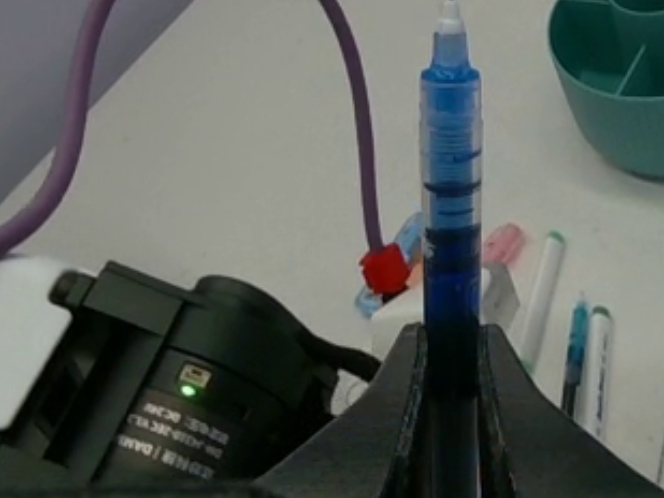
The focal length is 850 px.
How far does the surface at (600,202) lie from the point of view of this shot? Reply in plain English.
=> The distance from the camera to the surface at (600,202) comes out to 21.4 in.
How far from the camera would you say the surface at (626,275) is? Reply in plain English.
=> The surface at (626,275) is at a depth of 19.9 in.
Work out which of the surface at (9,20) and the surface at (209,473) is closer to the camera. Reply in plain English.
=> Of the surface at (9,20) and the surface at (209,473), the camera is closer to the surface at (209,473).
What is the depth value of the surface at (523,63)? Reply in plain English.
=> The z-distance from the camera to the surface at (523,63) is 25.4 in.
I need to know: is the surface at (329,250) over 30 in from the camera?
=> no
Tell me the distance from the viewpoint to the surface at (71,250). Reply in plain English.
=> The range from the camera to the surface at (71,250) is 29.9 in.
